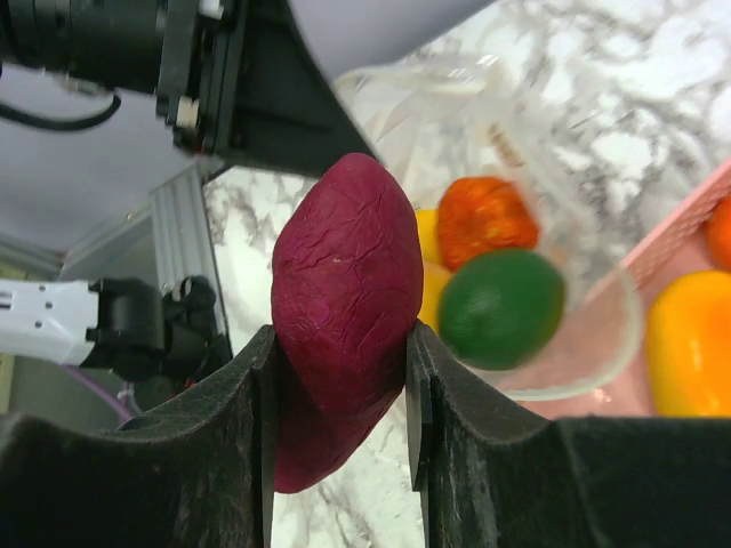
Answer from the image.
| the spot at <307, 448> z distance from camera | 138 mm |
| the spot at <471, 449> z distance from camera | 69 mm |
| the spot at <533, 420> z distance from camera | 71 mm |
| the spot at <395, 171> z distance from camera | 510 mm |
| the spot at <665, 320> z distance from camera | 310 mm |
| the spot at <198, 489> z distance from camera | 70 mm |
